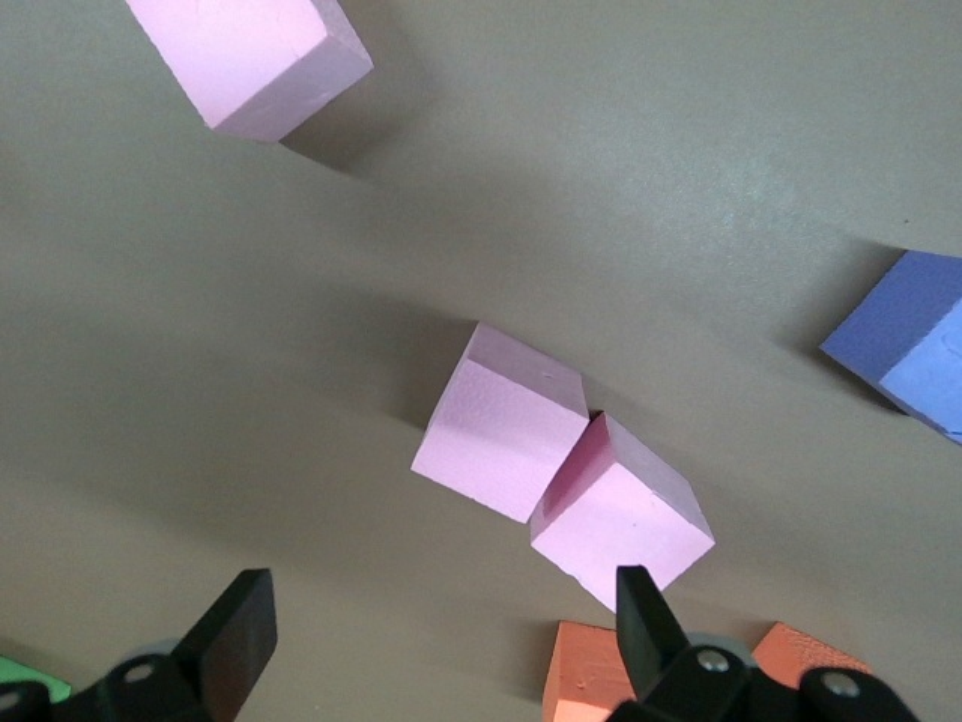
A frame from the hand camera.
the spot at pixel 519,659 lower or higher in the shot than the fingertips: lower
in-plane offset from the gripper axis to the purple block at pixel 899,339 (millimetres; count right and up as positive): (182, 61)
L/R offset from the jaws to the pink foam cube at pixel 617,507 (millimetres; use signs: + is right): 71
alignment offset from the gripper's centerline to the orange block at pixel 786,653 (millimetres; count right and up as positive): (179, -117)
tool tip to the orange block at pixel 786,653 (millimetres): 254
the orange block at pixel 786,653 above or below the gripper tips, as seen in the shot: below
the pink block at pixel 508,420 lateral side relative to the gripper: right
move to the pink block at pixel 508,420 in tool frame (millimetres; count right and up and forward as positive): (22, 25, 90)
